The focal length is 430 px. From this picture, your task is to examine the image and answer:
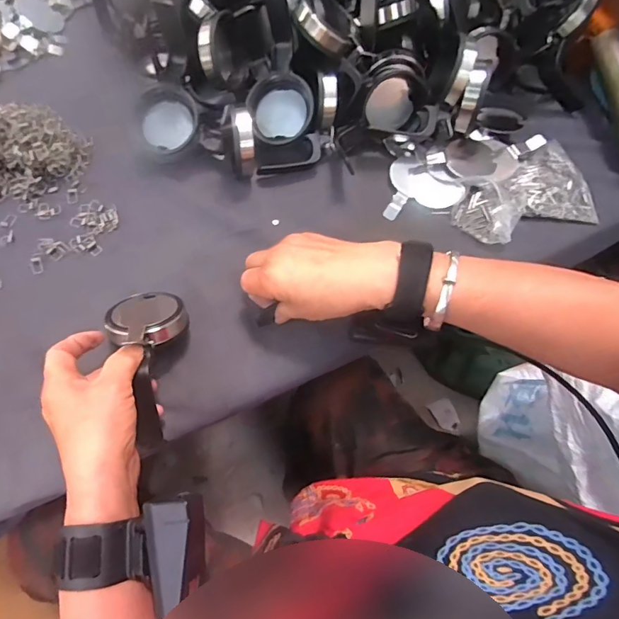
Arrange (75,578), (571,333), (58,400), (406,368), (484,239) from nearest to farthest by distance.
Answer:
(75,578)
(58,400)
(571,333)
(484,239)
(406,368)

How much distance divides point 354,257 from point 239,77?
293mm

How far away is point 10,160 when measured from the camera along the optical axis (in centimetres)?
42.9

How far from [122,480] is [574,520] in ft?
0.87

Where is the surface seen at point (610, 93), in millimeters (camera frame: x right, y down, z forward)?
(334, -239, 540)

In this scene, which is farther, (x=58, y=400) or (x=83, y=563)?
(x=58, y=400)

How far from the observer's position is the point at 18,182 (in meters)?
0.43

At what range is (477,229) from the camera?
1.566 feet

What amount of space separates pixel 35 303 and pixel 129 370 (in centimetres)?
16.8

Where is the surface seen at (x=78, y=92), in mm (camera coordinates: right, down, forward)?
(-311, -287, 561)

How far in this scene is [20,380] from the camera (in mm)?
358

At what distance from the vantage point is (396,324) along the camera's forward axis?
1.146 ft

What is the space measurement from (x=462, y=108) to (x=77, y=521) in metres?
0.50

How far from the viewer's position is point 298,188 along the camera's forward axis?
1.586 feet

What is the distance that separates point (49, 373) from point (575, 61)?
0.67 metres

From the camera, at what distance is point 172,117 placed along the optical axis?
0.46 m

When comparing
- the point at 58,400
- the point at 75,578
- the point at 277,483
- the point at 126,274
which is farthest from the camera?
the point at 277,483

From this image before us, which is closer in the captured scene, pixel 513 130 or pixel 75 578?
pixel 75 578

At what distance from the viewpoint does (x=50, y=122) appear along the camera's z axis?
1.420 ft

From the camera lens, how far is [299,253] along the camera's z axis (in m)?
0.34

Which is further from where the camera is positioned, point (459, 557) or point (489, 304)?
point (489, 304)

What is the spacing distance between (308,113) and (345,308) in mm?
244

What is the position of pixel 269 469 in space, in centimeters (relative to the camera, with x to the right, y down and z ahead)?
(-8.3, 31.9, 81.6)
